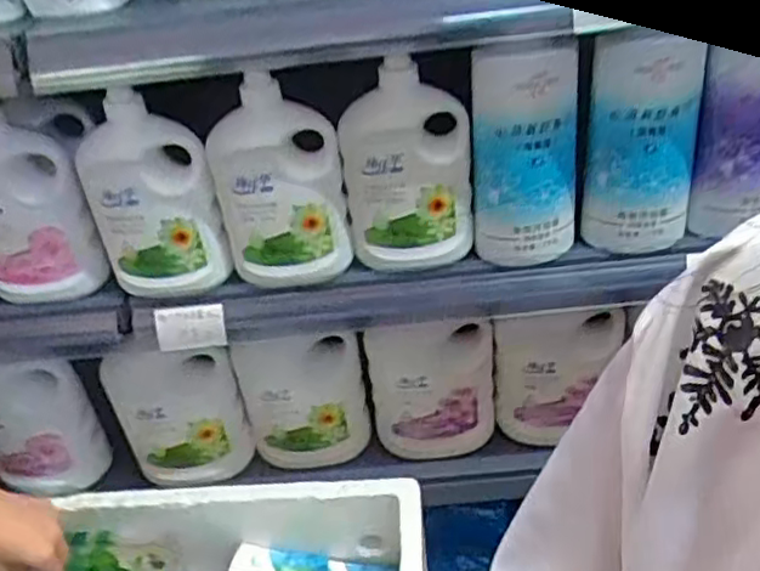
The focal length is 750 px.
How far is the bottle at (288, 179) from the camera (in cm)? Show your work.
Edges: (259, 70), (292, 286)
True size: about 21.7 cm
Size in pixels = sqrt((292 - 259)^2 + (286 - 70)^2) = 219 px
Distance from the camera = focal length * true size / size in pixels = 750 * 21.7 / 219 = 74.3 cm
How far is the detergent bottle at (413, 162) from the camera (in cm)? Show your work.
Edges: (399, 54), (412, 269)
True size: about 21.4 cm
Size in pixels = sqrt((412 - 399)^2 + (269 - 54)^2) = 215 px
Distance from the camera = focal length * true size / size in pixels = 750 * 21.4 / 215 = 74.7 cm
